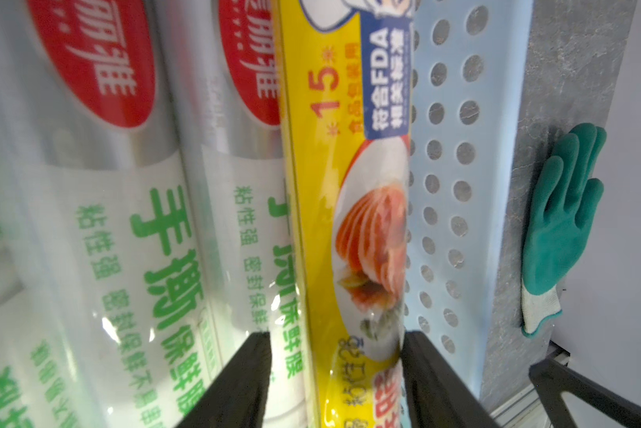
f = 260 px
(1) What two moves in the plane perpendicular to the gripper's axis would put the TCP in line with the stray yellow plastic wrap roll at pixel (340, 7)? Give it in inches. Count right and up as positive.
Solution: [+0.1, +3.8]
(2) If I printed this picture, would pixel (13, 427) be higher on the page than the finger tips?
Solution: no
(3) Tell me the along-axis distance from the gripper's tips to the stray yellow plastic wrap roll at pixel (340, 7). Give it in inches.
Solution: 0.3
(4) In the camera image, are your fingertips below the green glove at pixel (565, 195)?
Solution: yes
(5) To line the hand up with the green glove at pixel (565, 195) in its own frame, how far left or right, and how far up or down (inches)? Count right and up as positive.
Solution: [+9.3, -1.2]
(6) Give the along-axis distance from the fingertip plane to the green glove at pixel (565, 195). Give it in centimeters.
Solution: 17.4
